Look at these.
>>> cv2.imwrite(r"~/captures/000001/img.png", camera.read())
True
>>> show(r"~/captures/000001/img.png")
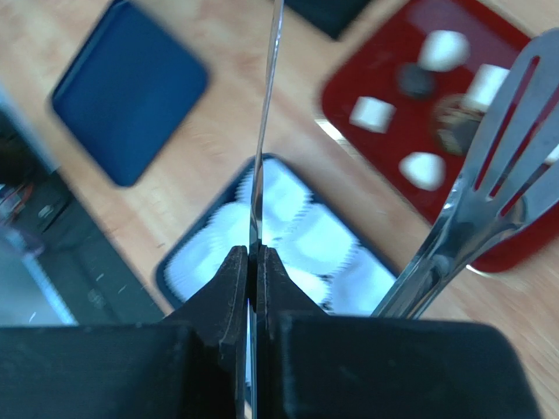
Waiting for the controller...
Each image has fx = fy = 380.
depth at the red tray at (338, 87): 15 inches.
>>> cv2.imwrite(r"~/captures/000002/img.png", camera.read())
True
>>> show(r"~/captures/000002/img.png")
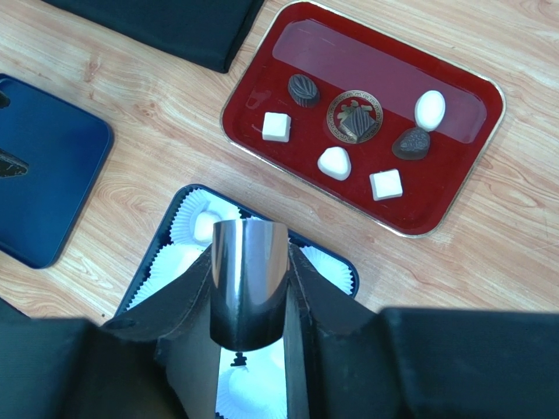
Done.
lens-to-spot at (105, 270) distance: 16 inches.
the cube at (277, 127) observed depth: 15 inches.
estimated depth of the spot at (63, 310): 16 inches.
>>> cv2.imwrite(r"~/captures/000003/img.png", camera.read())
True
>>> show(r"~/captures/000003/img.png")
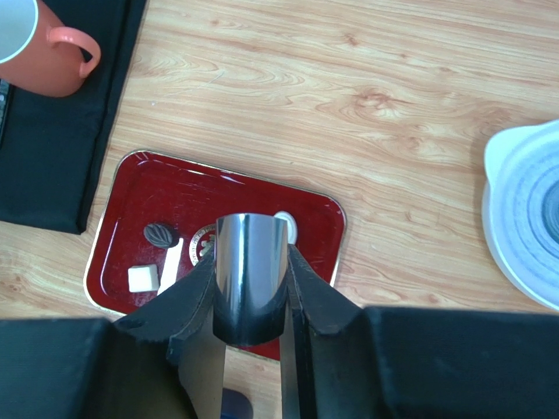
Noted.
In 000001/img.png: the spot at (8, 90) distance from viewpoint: 20 inches.
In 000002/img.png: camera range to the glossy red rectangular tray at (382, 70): 15 inches.
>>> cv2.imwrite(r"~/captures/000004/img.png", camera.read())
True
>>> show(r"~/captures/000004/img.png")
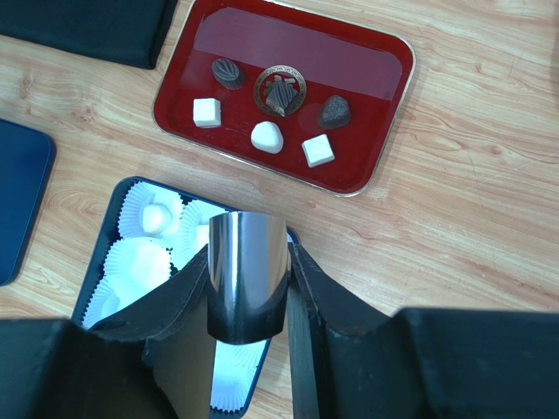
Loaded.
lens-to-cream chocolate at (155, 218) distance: 15 inches.
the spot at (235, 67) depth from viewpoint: 15 inches.
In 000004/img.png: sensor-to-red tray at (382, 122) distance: 15 inches.
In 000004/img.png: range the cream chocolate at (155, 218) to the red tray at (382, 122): 10 inches.
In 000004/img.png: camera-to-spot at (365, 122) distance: 15 inches.
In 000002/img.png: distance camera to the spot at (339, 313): 3 inches.
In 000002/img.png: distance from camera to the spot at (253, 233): 4 inches.
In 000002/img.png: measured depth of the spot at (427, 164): 15 inches.
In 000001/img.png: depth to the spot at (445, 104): 14 inches.
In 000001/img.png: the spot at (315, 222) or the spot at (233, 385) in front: The spot at (233, 385).
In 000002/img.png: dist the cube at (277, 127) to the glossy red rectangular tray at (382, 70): 5 inches.
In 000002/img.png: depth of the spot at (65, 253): 16 inches.
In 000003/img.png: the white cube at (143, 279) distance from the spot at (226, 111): 8 inches.
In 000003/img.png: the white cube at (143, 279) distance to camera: 14 inches.
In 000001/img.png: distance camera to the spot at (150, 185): 18 inches.
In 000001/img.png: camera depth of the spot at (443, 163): 14 inches.
